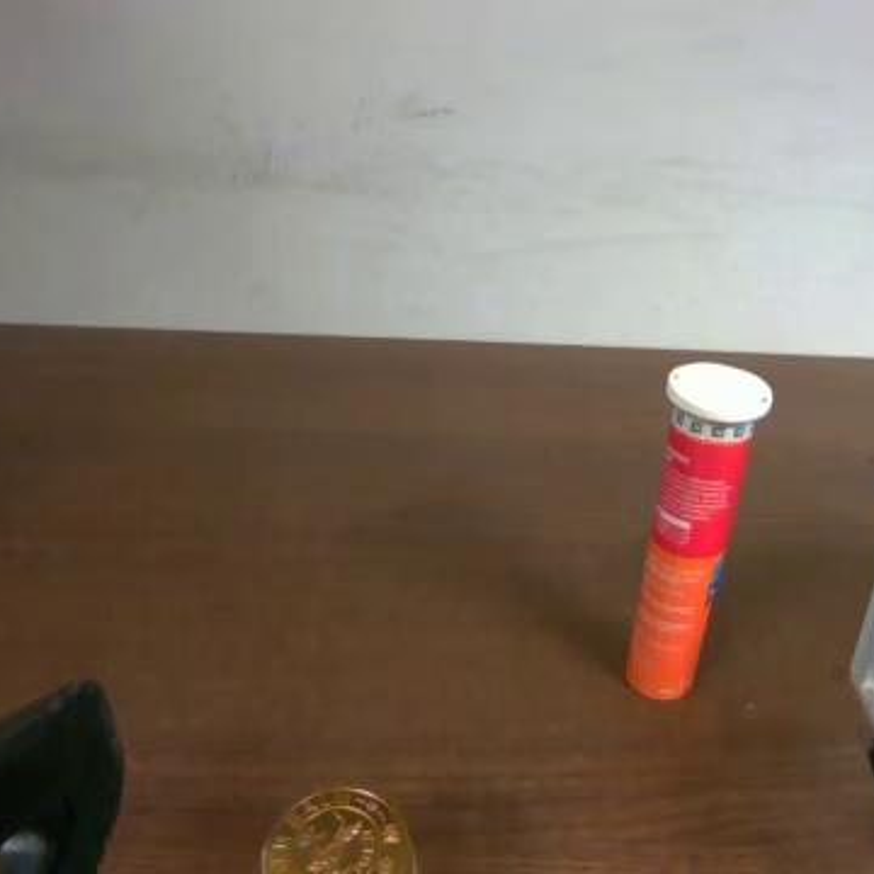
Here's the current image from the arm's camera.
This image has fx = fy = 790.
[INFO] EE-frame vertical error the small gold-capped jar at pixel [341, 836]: Down: 16.1 cm.
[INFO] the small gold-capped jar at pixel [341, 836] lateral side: Left.
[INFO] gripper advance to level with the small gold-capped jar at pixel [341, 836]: 10.4 cm.
